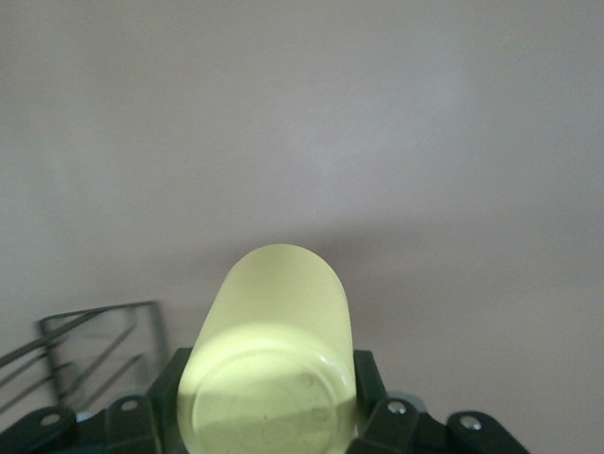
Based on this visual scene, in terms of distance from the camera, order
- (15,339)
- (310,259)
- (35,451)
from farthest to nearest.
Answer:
(15,339)
(310,259)
(35,451)

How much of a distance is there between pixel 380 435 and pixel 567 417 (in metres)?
0.407

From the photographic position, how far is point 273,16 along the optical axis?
0.370 metres

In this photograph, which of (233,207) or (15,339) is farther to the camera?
(15,339)

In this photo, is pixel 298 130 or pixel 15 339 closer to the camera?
pixel 298 130

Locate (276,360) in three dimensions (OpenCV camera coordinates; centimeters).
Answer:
(-0.8, 4.0, 11.7)

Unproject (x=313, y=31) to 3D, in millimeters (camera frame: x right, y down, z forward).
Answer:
(11, -187, 369)

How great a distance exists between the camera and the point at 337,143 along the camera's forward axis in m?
0.378

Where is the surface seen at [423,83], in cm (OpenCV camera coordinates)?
(11.6, -13.6, 36.8)

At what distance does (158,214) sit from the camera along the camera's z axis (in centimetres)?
39.6

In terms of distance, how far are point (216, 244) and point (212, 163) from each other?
82mm

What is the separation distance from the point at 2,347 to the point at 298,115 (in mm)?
405

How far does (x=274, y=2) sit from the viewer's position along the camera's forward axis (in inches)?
14.53

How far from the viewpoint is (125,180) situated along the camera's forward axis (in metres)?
0.394

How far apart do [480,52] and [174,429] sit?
0.390 metres

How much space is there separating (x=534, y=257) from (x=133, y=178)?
1.333ft

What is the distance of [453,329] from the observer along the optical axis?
1.275ft

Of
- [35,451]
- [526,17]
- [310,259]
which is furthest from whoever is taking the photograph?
[526,17]

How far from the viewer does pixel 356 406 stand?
0.414 ft

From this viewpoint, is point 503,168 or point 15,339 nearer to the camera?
point 503,168

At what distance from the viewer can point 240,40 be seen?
1.228ft

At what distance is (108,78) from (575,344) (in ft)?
1.755

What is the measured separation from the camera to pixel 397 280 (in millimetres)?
388
